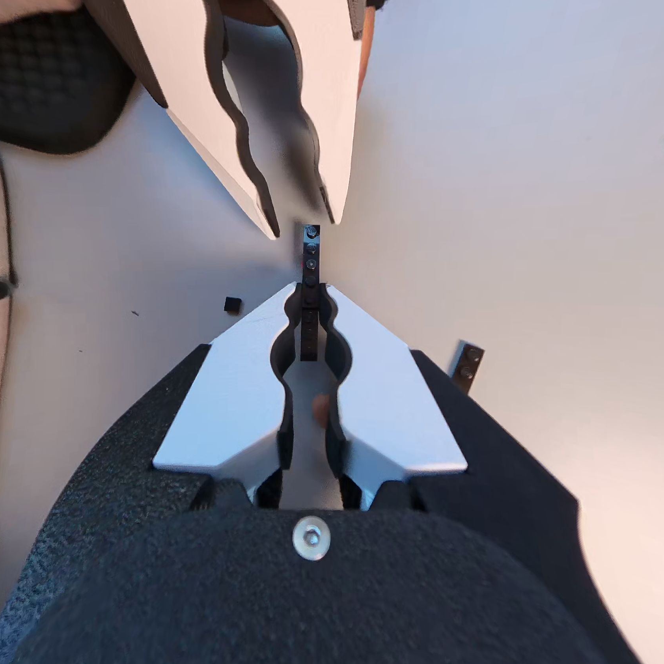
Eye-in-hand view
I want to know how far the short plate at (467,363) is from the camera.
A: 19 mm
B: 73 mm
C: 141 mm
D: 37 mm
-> C
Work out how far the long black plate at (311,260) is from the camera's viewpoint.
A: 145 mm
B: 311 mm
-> A
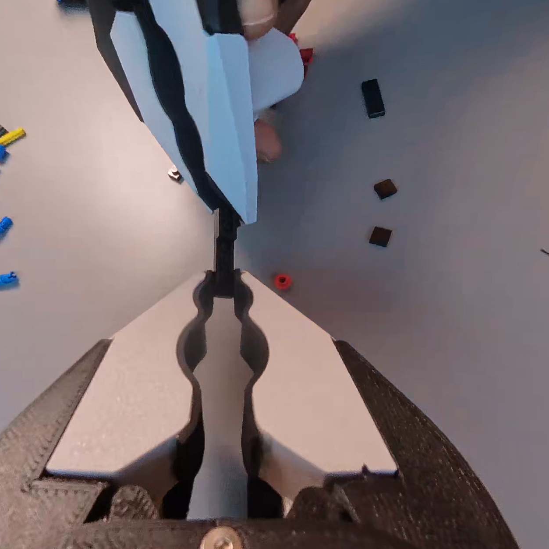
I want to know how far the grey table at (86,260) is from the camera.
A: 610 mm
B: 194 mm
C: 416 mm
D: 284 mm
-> B
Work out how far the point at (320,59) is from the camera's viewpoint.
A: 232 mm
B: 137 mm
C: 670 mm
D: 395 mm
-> A
